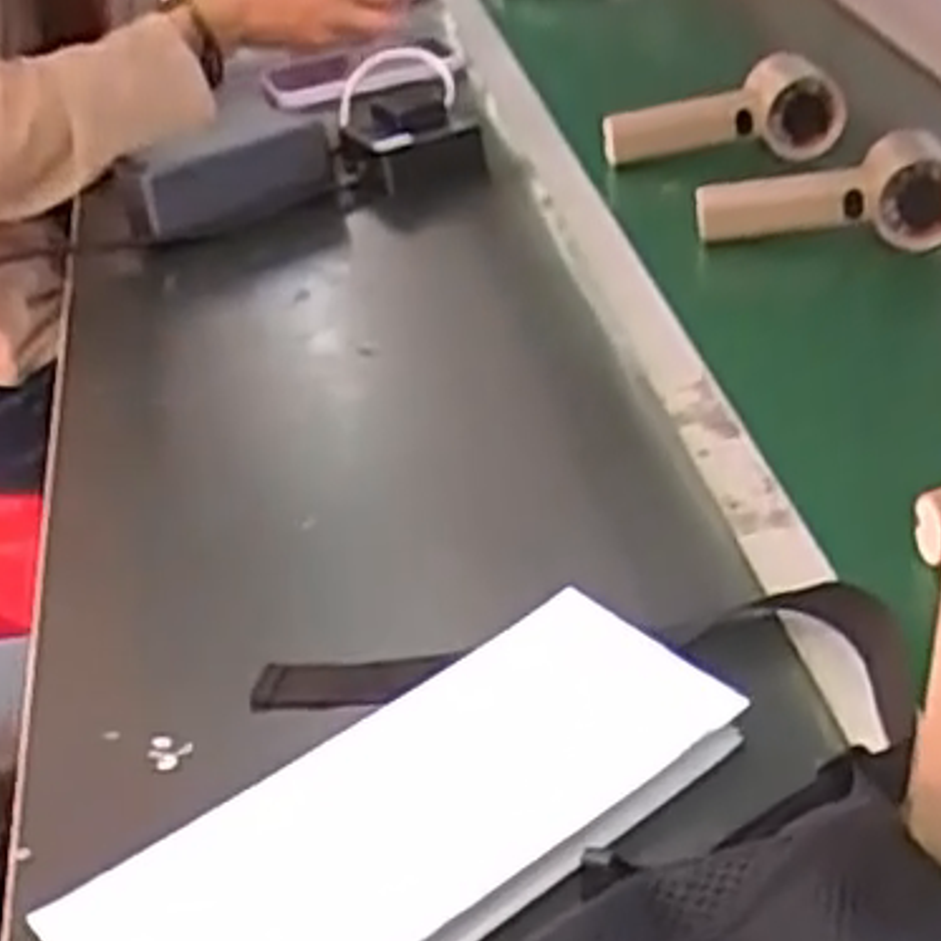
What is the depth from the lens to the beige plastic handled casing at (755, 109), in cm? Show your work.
Opposite edges: (602, 120), (847, 114)
Real span across the view ≈ 16.4 cm
Span in the image = √((847 − 602)² + (120 − 114)²) = 245 px
Focal length ≈ 1530 px
Distance from the camera = focal length × real span ÷ span in the image = 1530 × 16.4 ÷ 245 = 102.4 cm
